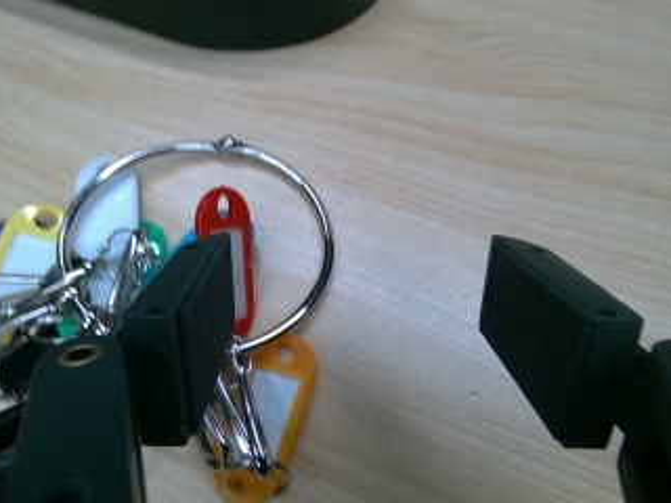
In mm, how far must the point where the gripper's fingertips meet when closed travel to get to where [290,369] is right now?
40

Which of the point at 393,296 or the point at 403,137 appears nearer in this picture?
the point at 393,296

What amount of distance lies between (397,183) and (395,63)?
64 mm

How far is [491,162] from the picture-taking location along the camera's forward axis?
0.591ft

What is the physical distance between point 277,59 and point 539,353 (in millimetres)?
166

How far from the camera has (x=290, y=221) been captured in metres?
0.163

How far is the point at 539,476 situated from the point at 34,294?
6.10 inches

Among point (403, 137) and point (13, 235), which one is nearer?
point (13, 235)

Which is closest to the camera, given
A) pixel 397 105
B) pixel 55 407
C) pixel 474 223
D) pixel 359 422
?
pixel 55 407

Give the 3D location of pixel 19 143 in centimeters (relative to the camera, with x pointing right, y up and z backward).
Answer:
(-12.2, 4.2, -17.1)

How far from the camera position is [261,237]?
159mm

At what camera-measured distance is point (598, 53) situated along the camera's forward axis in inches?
8.35

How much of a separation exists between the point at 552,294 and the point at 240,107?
0.146 m

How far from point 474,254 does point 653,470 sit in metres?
0.101

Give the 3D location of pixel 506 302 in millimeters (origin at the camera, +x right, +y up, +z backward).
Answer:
(36, -11, -96)

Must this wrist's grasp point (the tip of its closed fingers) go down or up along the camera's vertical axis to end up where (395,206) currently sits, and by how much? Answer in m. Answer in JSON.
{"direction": "up", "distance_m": 0.025}

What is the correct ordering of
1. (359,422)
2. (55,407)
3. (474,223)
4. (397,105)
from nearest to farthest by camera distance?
(55,407)
(359,422)
(474,223)
(397,105)

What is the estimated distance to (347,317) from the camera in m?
0.148

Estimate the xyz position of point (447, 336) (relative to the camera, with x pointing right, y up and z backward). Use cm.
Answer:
(3.6, -2.7, -14.8)

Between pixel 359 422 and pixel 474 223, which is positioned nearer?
pixel 359 422

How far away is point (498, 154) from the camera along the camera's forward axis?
182 millimetres

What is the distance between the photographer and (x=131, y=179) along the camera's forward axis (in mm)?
161

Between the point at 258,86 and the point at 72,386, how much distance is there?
0.516 feet

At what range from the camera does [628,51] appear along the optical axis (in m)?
0.214

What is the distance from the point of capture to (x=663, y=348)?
0.069 meters

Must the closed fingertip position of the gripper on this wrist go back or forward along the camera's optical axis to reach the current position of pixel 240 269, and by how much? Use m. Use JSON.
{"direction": "forward", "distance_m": 0.025}

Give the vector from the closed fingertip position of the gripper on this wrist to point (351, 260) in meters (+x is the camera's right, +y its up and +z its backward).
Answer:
(0.000, 0.005, -0.045)
